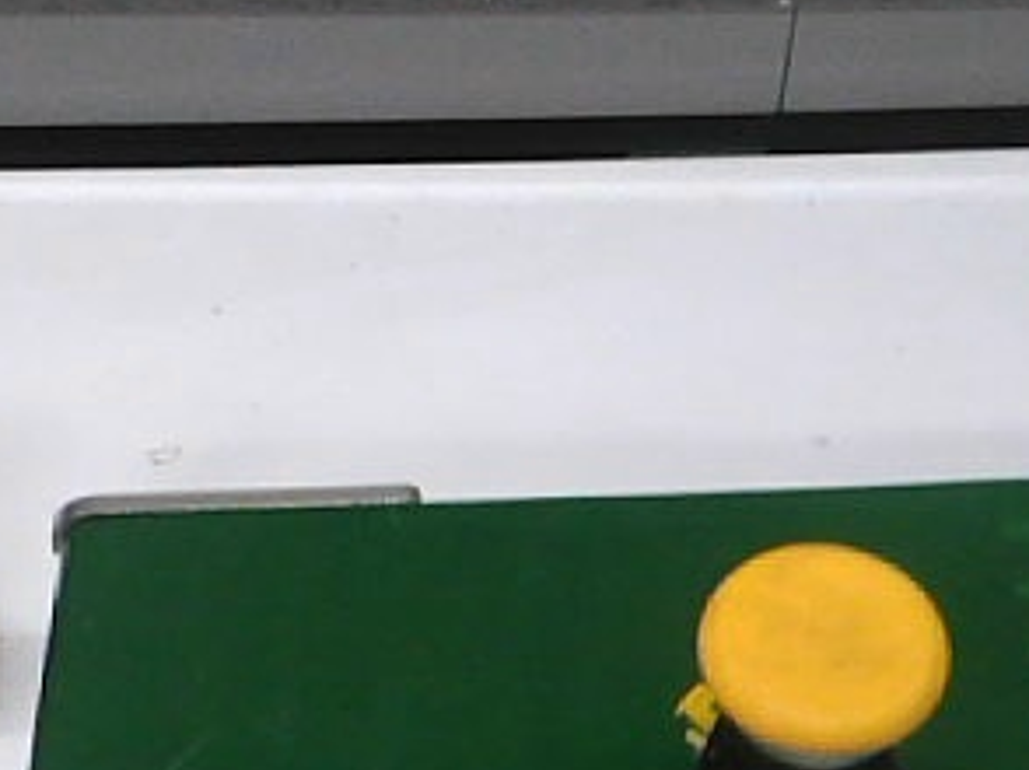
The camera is 362 millimeters above the table.
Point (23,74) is 29 millimeters above the table.
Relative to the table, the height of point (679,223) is 0 millimeters.
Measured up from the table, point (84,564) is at 67 millimeters.
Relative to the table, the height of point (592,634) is 67 millimeters.
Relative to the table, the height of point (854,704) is 127 millimeters.
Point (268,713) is 67 millimeters above the table.
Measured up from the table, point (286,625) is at 67 millimeters.
